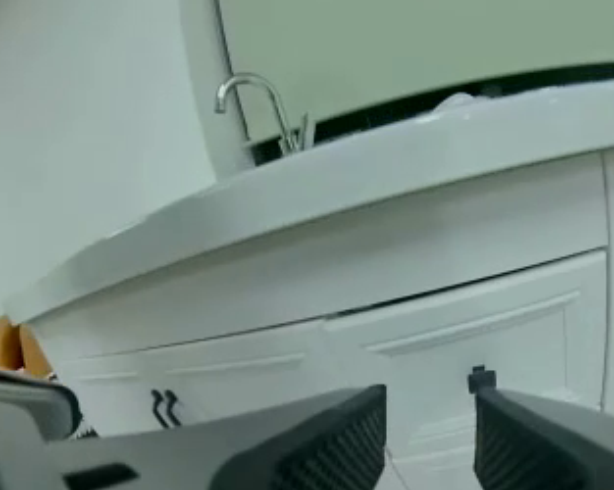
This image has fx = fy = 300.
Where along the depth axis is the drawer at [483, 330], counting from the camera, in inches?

9.6

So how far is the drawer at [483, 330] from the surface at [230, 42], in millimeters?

1114

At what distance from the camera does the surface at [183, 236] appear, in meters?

0.276

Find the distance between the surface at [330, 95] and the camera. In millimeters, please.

867

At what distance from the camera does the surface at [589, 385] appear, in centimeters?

22.0

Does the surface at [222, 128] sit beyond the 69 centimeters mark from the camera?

yes

